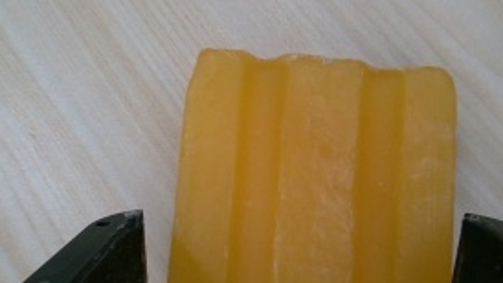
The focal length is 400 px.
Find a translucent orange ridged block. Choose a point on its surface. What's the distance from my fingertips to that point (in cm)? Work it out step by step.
Where the fingertips would meet: at (291, 225), depth ~ 11.2 cm
Translucent orange ridged block: at (312, 249), depth ~ 10.2 cm
Ahead = object depth - fingertip depth = 10.2 - 11.2 = -1.0 cm
Right of the fingertips ~ 0.5 cm
Down from the fingertips ~ 0.6 cm
Distance = sqrt(ahead**2 + right**2 + down**2) = sqrt((-1.0)**2 + 0.5**2 + 0.6**2) = 1.3 cm
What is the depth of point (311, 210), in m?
0.103
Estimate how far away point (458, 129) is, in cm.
13.3
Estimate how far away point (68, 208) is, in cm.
13.0
